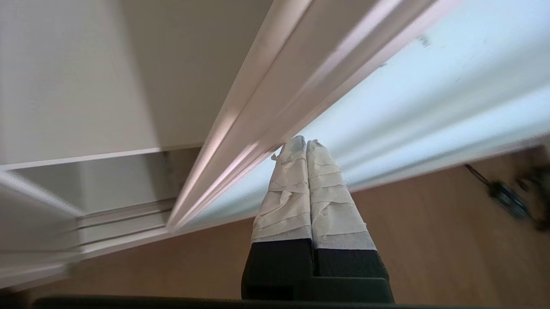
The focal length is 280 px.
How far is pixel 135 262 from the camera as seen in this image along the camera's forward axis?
796 millimetres

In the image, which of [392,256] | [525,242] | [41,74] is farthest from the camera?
[525,242]

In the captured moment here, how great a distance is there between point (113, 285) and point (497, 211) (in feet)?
6.089

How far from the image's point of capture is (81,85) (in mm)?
381

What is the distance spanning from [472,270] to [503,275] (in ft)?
0.611

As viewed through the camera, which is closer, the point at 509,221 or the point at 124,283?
the point at 124,283

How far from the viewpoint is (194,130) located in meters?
0.420

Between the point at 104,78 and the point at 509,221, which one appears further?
the point at 509,221

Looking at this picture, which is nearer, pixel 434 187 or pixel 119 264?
pixel 119 264

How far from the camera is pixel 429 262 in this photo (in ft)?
4.165

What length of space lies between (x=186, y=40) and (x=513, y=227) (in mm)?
1838

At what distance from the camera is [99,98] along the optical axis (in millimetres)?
385

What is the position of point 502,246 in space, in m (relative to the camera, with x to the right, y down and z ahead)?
(1.187, 0.461, 1.453)

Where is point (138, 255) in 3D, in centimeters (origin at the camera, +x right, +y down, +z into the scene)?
(-39.6, 28.1, 80.5)

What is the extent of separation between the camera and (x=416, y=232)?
1294 mm

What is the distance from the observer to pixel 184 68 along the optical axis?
443mm

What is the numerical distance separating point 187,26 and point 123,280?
2.278 ft

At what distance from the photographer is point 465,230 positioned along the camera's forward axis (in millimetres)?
1424

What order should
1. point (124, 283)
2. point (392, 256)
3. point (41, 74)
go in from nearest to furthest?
point (41, 74) → point (124, 283) → point (392, 256)

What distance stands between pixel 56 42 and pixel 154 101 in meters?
0.150

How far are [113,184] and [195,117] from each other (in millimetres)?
495

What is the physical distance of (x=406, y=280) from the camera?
1.178m

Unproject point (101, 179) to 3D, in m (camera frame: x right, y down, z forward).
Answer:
(-0.473, 0.055, 0.756)
